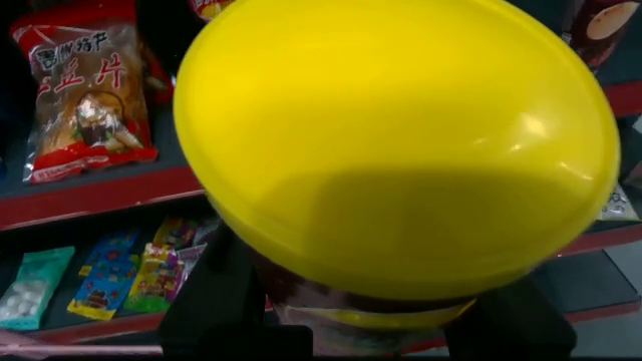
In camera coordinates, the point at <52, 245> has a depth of 89.0 centimeters.
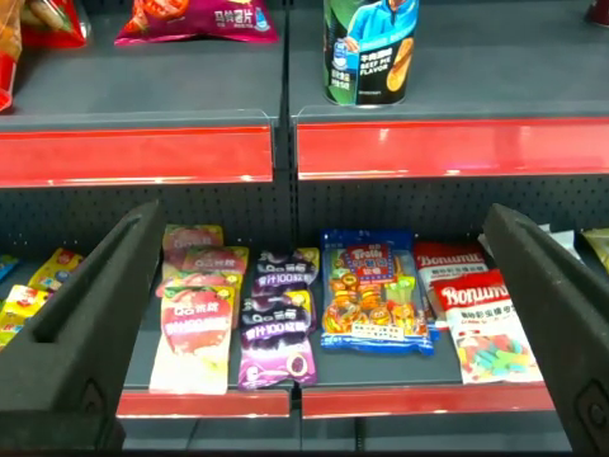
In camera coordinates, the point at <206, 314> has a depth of 62.1 centimeters.
